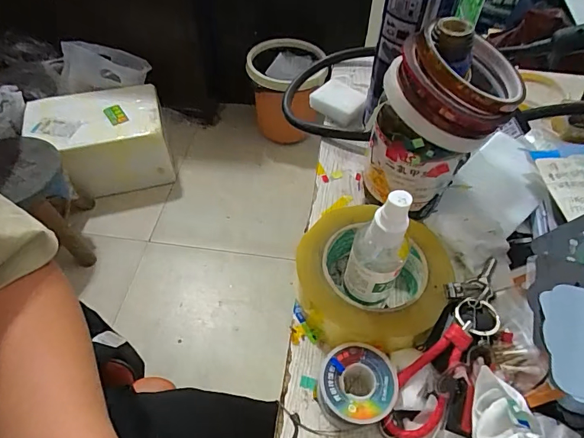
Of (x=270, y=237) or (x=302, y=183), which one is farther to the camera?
(x=302, y=183)

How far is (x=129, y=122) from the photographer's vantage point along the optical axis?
49.41 inches

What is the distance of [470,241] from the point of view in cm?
36.8

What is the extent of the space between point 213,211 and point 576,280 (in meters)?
1.169

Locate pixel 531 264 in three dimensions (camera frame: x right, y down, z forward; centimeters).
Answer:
(17.9, 3.4, 30.9)

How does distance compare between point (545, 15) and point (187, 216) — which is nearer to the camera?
point (545, 15)

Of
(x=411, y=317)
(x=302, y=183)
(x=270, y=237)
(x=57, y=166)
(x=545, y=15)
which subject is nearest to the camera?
(x=411, y=317)

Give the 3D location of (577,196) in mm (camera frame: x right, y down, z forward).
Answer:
(236, -18, 341)

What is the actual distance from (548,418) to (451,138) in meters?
0.209

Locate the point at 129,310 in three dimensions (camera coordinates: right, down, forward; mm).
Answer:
(-444, 250, 1129)

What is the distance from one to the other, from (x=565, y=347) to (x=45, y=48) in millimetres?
1559

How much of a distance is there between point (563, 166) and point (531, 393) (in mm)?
196

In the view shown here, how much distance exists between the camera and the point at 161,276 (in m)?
1.215

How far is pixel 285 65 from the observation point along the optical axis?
1.457 m

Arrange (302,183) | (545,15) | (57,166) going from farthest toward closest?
(302,183)
(57,166)
(545,15)

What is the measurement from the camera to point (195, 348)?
1.107m

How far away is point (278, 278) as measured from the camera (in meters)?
1.230

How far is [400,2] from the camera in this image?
37.3cm

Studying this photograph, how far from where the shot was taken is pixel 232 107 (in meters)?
1.753

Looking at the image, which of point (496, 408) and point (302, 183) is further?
point (302, 183)

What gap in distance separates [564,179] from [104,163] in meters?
1.271

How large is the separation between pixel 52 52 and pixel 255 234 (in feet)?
2.850

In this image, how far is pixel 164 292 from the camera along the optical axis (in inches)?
46.61
